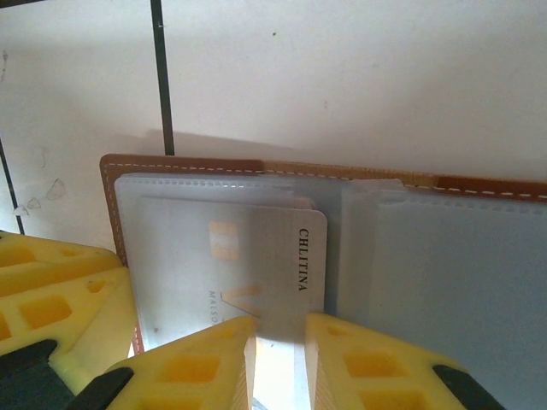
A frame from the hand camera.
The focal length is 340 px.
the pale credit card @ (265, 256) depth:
8.7 cm
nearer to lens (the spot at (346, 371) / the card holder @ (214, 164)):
the spot at (346, 371)
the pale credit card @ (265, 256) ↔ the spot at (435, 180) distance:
4.4 cm
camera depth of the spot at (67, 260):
10.3 cm
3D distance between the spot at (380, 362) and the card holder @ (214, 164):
6.7 cm
